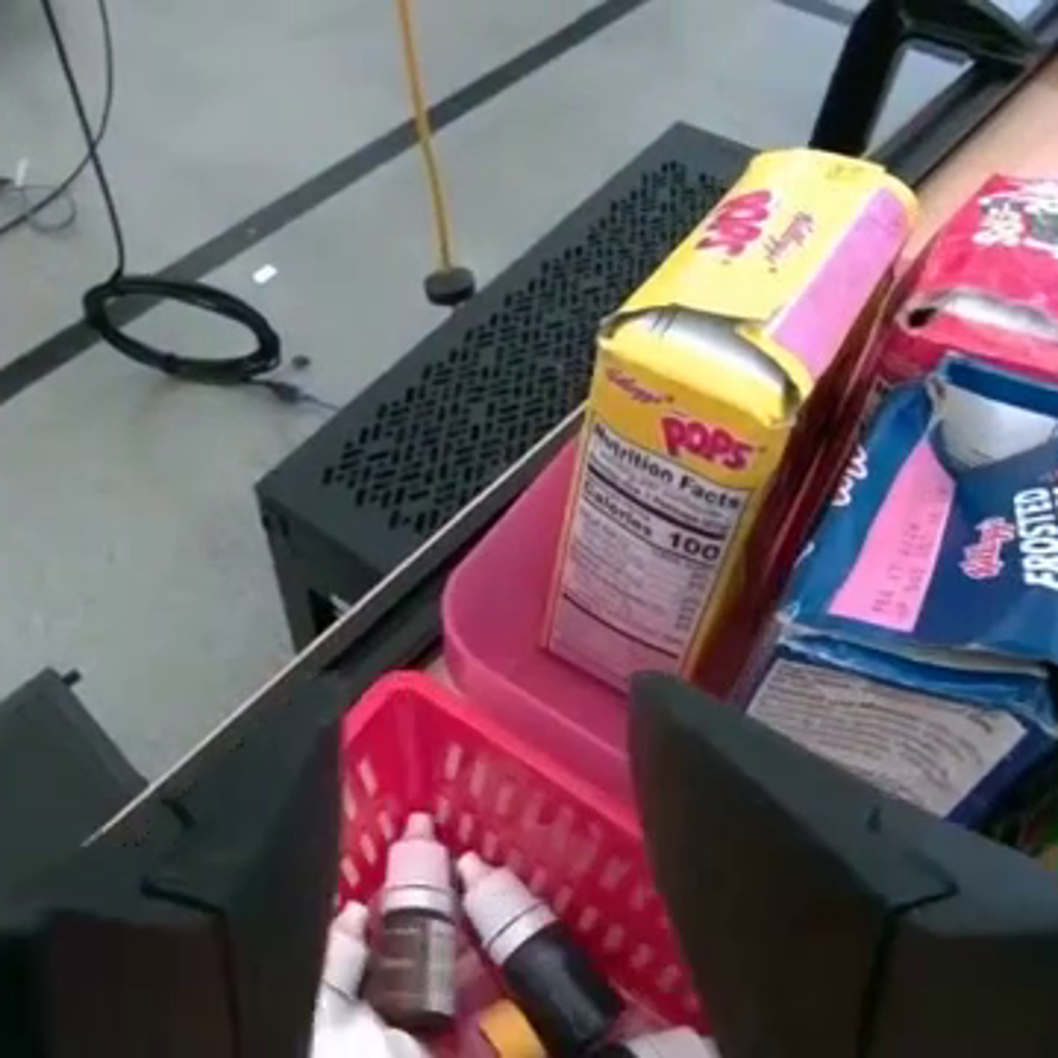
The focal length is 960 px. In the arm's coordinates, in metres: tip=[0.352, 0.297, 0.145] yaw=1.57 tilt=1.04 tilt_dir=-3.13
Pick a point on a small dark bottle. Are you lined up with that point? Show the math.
Small dark bottle: at (565, 997)
Going straight down, the gripper lands at: (456, 995)
Gap right in the image ~ 0.024 m
Gap up in the image ~ -0.001 m
Image right, in the arm's axes = (cos(yaw), sin(yaw)) = (cos(1.57), sin(1.57)) = (0.001, 1.000)
Image up, in the arm's axes = (-sin(yaw), cos(yaw)) = (-1.000, 0.001)
Move = gap right * image right + gap up * image up = 0.024 * (0.001, 1.000) + (-0.001) * (-1.000, 0.001) = (0.001, 0.024) m
Target = tip + move = (0.352, 0.297) + (0.001, 0.024) = (0.353, 0.321) m
Length of the move = sqrt(0.001**2 + 0.024**2) = 0.024 m
Lined up (within 0.02 m)? 0.024 >= 0.02, so no
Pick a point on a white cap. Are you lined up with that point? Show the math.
White cap: at (421, 856)
Going straight down, the gripper lands at: (456, 995)
Gap right in the image ~ -0.007 m
Gap up in the image ~ 0.030 m
Image right, in the arm's axes = (cos(yaw), sin(yaw)) = (cos(1.57), sin(1.57)) = (0.001, 1.000)
Image up, in the arm's axes = (-sin(yaw), cos(yaw)) = (-1.000, 0.001)
Move = gap right * image right + gap up * image up = -0.007 * (0.001, 1.000) + 0.030 * (-1.000, 0.001) = (-0.030, -0.007) m
Target = tip + move = (0.352, 0.297) + (-0.030, -0.007) = (0.322, 0.290) m
Length of the move = sqrt((-0.030)**2 + (-0.007)**2) = 0.031 m
Lined up (within 0.02 m)? 0.031 >= 0.02, so no
